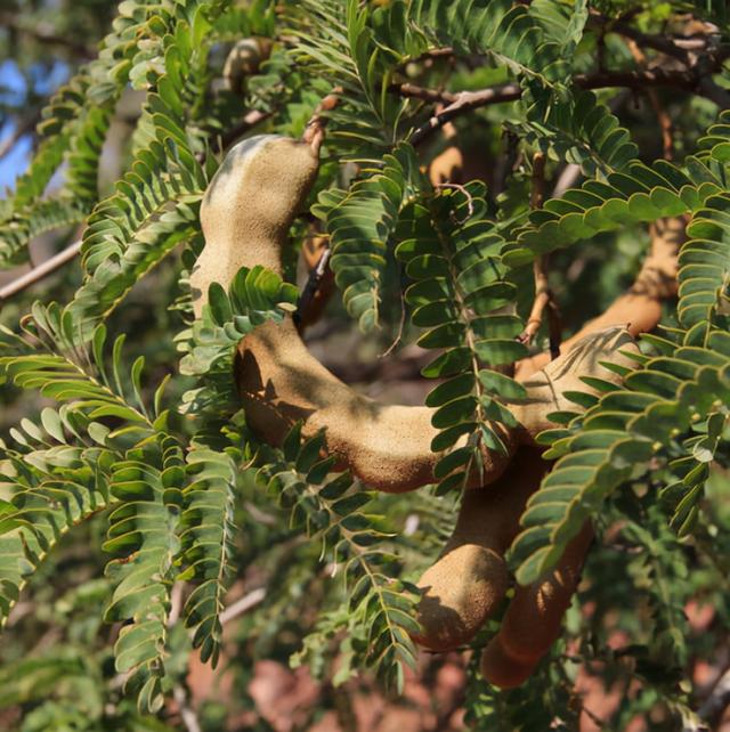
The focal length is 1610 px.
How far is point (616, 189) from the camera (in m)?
0.373
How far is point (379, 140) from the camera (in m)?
0.394
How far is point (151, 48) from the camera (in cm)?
43.3
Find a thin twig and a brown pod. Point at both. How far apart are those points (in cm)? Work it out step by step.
Thin twig: at (581, 81), depth ≈ 43.6 cm
Brown pod: at (290, 365), depth ≈ 37.7 cm
Difference in the image plane ≈ 10.8 cm
Depth difference = 43.6 - 37.7 = 5.9 cm
Total distance = √(difference in the image plane² + depth difference²) = √(10.8² + 5.9²) = 12.3 cm
